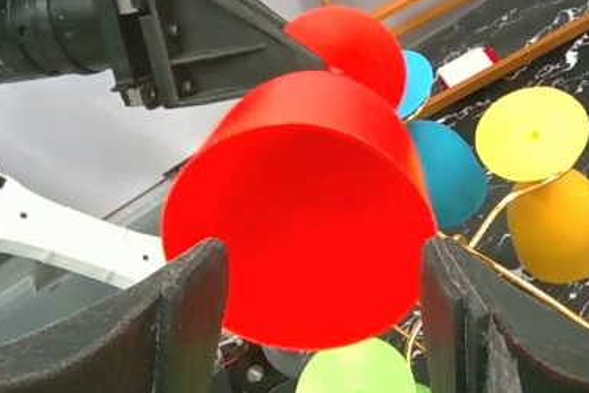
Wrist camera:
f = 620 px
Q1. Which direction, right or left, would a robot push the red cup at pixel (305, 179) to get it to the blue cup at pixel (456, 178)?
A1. Right

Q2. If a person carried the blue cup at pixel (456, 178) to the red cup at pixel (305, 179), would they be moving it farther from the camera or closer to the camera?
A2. Closer

